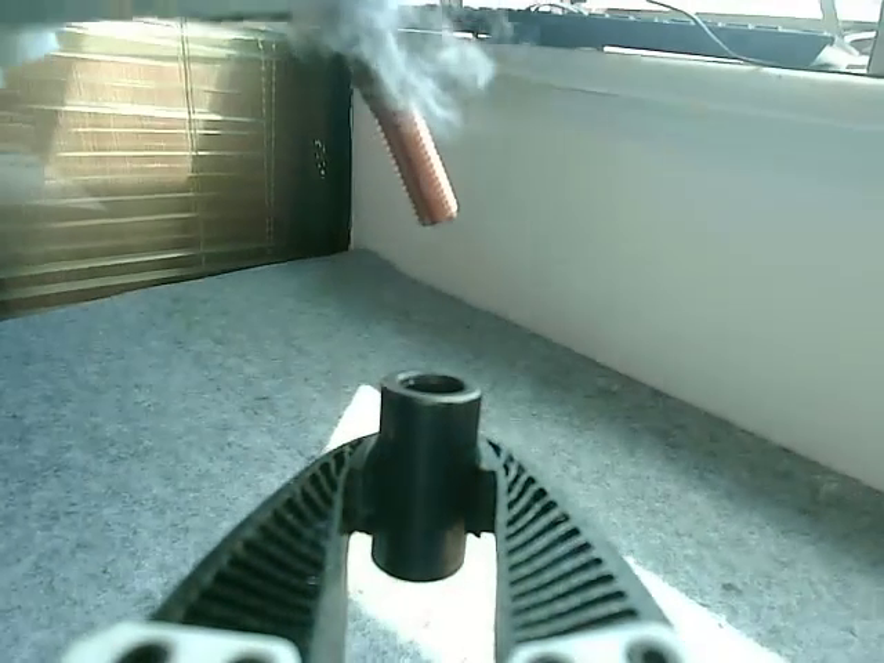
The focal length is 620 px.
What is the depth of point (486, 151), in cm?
64.0
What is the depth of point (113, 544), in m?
0.348
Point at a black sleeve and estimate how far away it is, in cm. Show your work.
Pixel: (421, 471)
Endpoints: (421, 372), (421, 580)
Size in the image = 580 − 372 = 208 px
Physical size ≈ 3.8 cm
Distance from the camera = focal length × physical size ÷ size in the image = 620 × 3.8 ÷ 208 = 11.3 cm
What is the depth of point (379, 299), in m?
0.699
